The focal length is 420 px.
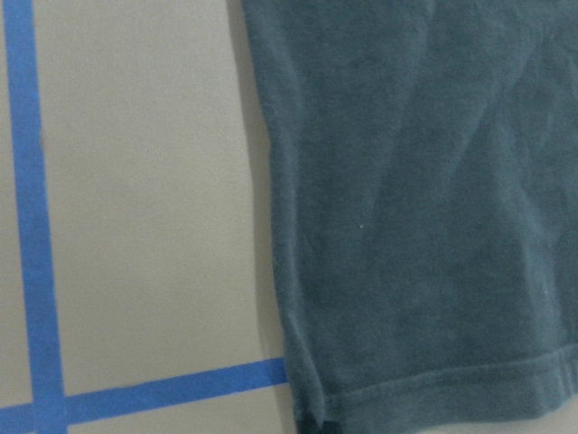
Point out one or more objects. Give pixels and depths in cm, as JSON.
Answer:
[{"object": "blue tape", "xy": [28, 226], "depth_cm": 14.5}]

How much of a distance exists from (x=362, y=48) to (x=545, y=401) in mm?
169

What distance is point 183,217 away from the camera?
157 mm

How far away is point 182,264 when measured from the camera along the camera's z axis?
6.13 inches

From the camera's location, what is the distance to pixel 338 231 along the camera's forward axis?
0.167 m

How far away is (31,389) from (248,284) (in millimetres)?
81

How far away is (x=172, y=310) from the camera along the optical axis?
0.154 m

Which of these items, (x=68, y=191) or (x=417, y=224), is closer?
(x=68, y=191)

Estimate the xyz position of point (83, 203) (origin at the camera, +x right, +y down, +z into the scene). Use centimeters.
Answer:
(-7.4, -0.6, 15.0)

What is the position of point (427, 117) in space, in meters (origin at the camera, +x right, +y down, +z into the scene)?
(0.059, -0.043, 0.178)

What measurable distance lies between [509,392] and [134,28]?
210mm

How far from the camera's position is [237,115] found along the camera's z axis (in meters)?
0.164

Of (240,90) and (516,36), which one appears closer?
(240,90)

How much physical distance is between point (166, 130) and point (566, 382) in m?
0.199

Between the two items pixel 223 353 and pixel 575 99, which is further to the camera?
pixel 575 99

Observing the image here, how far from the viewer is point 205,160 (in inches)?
6.32

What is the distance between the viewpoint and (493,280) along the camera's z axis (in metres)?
0.178

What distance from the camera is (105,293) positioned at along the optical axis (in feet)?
0.490
